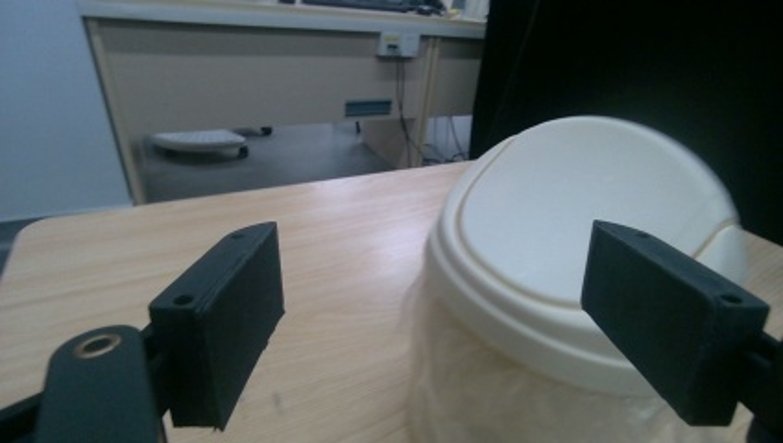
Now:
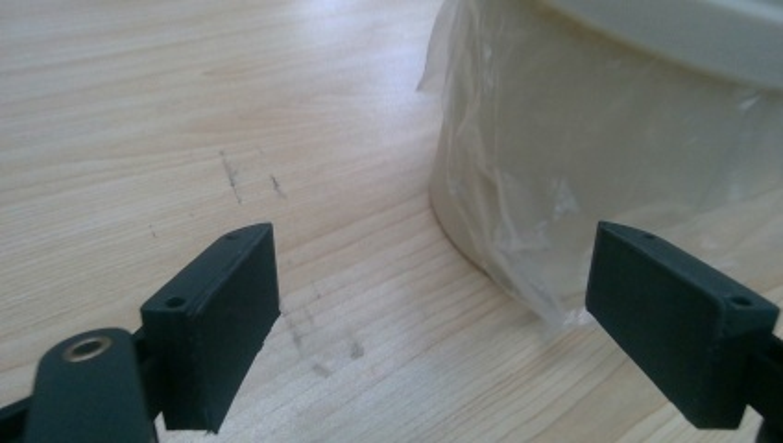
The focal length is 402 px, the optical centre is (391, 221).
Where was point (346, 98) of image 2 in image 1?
[342, 317]
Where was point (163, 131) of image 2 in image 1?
hidden
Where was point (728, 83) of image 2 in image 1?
[573, 390]
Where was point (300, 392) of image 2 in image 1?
out of view
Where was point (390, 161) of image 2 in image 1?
[375, 378]
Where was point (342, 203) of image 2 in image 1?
[332, 420]
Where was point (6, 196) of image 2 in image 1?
hidden
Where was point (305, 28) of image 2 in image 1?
[315, 251]
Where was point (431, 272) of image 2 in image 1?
out of view
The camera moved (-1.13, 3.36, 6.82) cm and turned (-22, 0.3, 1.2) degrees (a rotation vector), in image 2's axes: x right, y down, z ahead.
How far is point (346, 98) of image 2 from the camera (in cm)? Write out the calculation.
In image 1: (342, 317)
Lens distortion: small
Without the rotation = (342, 317) rotated by (22, -0.3, -1.2) degrees = (341, 161)
Disparity in y = 161 - 98 = 63 px
Pixels from centre = 161 - 221 = -60 px
Depth = (focal length * move down - pixels from centre * move ahead) / disparity = (402 * 3.36 - (-60) * 6.82) / 63 = (1350.72 - (-409.2)) / 63 = 1759.92 / 63 = 27.9 cm
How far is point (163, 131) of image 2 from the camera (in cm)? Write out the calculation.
In image 1: hidden, so can't triangulate
Estimated depth: about 24.1 cm
